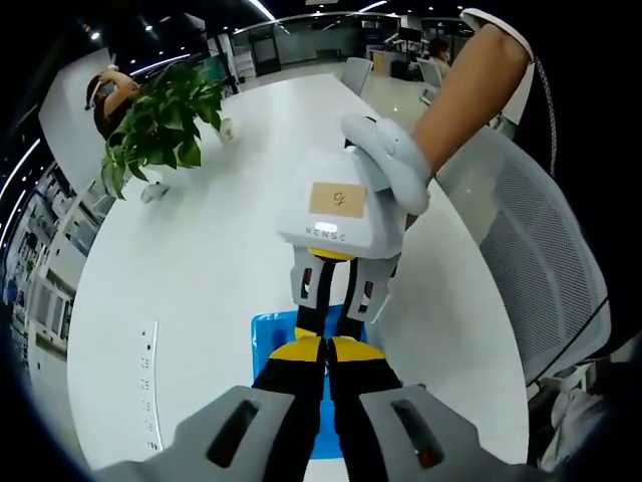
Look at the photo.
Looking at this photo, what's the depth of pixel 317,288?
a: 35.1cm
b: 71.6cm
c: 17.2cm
c
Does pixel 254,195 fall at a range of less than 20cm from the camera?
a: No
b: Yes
a
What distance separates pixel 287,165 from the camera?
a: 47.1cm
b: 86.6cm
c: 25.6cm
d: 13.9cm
a
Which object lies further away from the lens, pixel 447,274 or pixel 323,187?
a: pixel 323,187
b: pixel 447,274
b
